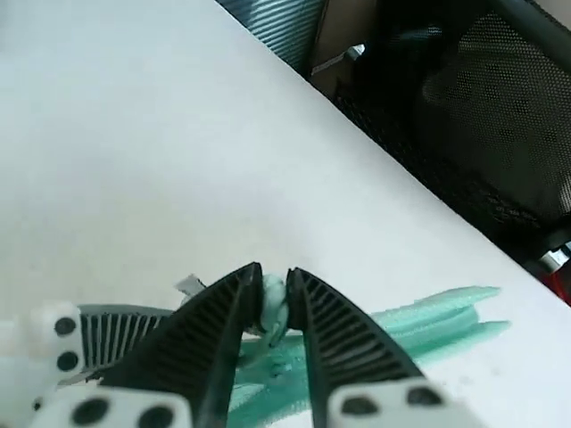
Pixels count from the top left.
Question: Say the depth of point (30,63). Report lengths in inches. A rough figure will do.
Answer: Roughly 15 inches.

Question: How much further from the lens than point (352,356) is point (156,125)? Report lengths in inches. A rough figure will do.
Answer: Around 11 inches deeper.

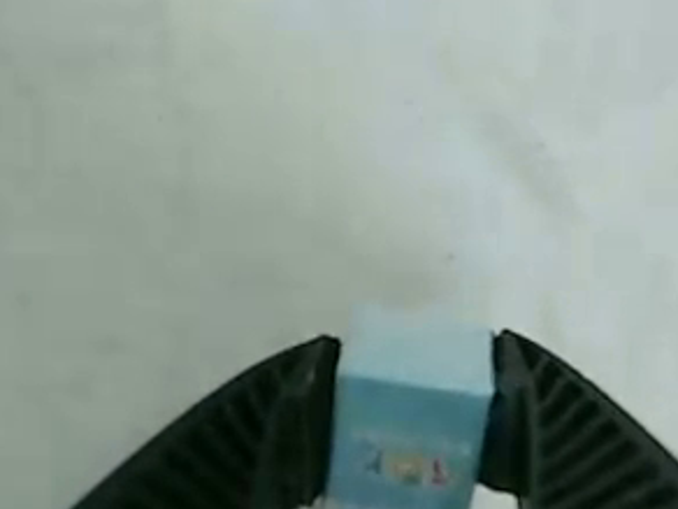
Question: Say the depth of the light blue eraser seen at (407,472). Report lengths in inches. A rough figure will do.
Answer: Roughly 5 inches.

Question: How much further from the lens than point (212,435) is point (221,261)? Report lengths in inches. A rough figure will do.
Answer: Around 2 inches deeper.

